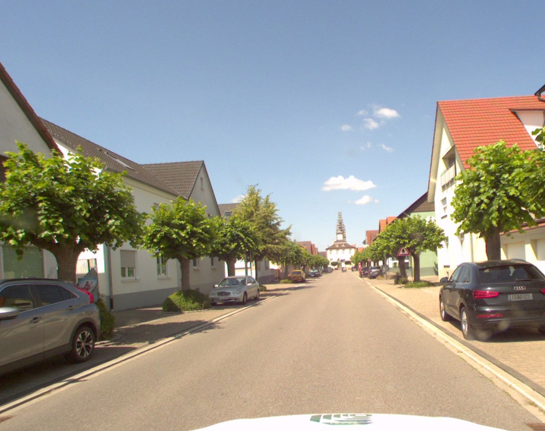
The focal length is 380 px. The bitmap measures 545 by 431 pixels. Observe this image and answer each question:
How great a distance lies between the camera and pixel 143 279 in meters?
20.6

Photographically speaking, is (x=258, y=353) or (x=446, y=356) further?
(x=258, y=353)

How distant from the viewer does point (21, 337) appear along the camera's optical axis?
6.28 meters

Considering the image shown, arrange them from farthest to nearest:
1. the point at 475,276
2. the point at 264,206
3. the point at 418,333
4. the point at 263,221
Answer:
the point at 264,206 → the point at 263,221 → the point at 418,333 → the point at 475,276

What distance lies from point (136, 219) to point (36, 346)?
14.8 feet

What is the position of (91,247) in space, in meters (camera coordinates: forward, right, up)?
(10.05, -4.26, -0.82)

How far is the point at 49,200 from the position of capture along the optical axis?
926 centimetres

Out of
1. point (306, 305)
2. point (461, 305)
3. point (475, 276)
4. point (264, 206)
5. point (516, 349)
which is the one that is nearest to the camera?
point (516, 349)

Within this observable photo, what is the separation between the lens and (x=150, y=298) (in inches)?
826

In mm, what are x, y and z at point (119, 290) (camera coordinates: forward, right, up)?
(18523, -6799, -3480)

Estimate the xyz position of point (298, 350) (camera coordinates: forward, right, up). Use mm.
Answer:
(6937, 505, -2510)

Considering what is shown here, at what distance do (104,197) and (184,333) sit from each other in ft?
12.9

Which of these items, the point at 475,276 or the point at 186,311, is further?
the point at 186,311

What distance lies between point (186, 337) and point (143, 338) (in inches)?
41.6

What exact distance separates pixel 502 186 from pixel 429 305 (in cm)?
526

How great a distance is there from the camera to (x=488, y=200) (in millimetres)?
9977

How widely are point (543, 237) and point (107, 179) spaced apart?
15246mm

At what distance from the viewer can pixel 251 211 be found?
3025 centimetres

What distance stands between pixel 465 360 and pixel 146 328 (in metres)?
9.77

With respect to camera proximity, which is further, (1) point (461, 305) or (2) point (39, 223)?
(2) point (39, 223)

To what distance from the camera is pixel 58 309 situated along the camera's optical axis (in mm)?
7224

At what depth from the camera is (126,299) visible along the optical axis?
747 inches

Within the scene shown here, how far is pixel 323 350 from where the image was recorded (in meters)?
6.89
